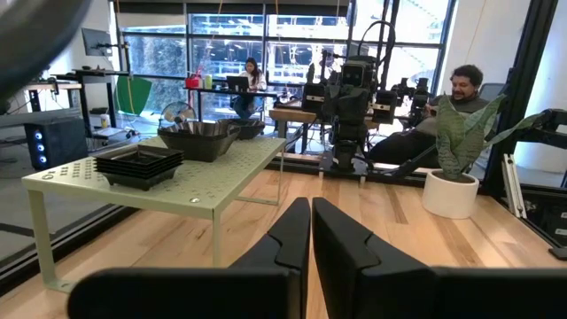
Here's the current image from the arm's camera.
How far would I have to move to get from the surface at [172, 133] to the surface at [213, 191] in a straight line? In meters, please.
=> ~0.13 m.
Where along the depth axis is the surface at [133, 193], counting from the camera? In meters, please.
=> ~0.27 m.
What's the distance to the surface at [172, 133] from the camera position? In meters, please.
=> ~0.37 m.
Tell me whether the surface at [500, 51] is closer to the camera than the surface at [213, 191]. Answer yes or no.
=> No.
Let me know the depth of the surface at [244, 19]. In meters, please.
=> ~4.18 m.
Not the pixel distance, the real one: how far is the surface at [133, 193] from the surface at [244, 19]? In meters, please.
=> ~4.47 m.
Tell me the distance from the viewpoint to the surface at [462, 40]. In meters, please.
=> ~3.55 m.
